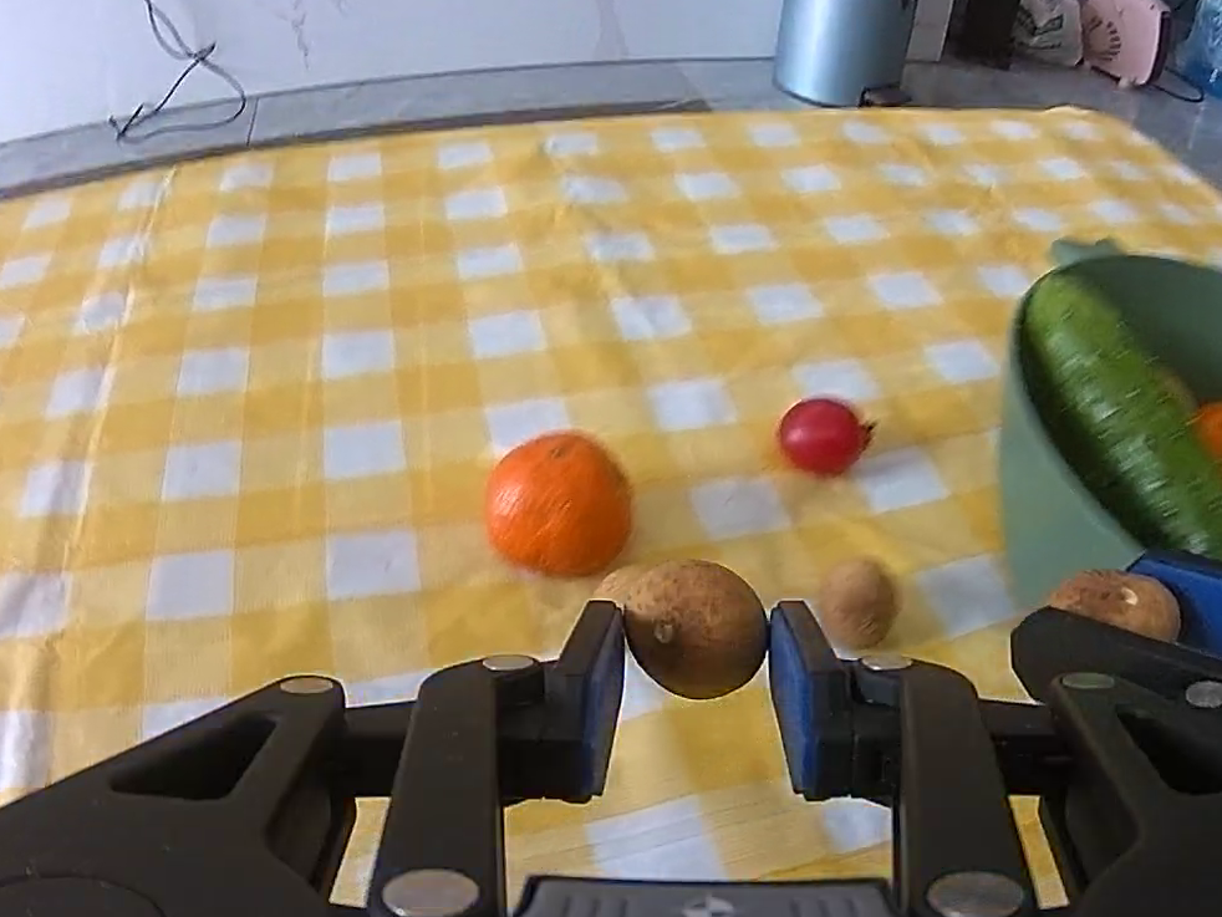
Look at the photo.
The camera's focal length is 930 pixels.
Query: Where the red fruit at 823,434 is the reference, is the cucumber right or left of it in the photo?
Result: Right
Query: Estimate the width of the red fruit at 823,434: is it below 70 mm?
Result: Yes
